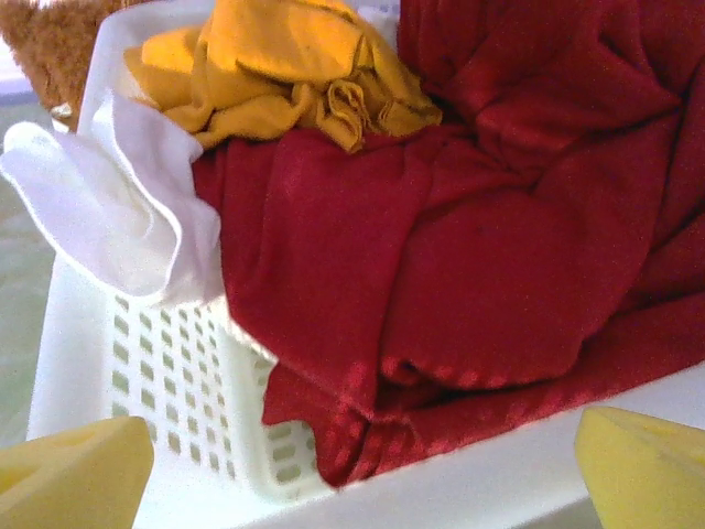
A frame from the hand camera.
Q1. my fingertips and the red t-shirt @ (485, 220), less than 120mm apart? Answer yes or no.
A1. yes

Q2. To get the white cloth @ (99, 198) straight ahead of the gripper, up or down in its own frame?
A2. up

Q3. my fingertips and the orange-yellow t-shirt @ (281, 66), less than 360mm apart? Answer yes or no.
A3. yes

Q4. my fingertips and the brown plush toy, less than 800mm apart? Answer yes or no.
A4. yes

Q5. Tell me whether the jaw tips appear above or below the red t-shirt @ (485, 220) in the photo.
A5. below

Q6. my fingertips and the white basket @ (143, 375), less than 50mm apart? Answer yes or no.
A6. no

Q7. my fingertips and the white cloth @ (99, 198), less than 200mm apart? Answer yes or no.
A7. yes

